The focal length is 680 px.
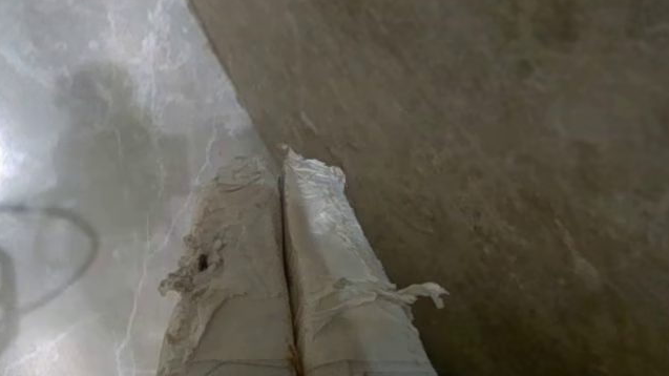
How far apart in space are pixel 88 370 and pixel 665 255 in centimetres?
64.2

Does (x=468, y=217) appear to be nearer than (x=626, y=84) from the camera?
No

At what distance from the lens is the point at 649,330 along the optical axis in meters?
0.410

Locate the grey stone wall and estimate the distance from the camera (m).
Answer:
(540, 100), 0.359 m

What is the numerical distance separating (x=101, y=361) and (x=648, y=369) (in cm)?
58.7

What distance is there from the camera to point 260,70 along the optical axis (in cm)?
64.3

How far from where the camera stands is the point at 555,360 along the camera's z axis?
527 mm

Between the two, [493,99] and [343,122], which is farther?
[343,122]

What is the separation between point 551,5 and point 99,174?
20.03 inches

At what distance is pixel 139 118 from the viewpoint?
0.694 meters

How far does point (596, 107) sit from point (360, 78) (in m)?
0.196

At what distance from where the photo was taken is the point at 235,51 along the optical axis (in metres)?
0.667

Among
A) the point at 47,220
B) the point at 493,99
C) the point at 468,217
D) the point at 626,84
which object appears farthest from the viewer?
the point at 47,220

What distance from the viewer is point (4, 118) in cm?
61.5

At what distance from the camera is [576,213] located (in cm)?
39.5

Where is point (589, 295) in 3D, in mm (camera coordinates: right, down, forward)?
(151, 66, 436)

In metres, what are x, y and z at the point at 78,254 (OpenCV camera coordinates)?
(-0.281, 0.073, 0.707)

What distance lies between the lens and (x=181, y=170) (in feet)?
2.428
